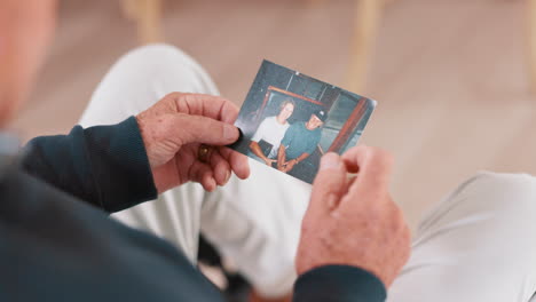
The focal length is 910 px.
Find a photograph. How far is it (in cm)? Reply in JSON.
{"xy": [298, 120], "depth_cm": 97.0}
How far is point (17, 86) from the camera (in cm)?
67.7
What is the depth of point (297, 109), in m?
0.971
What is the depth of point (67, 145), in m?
0.915
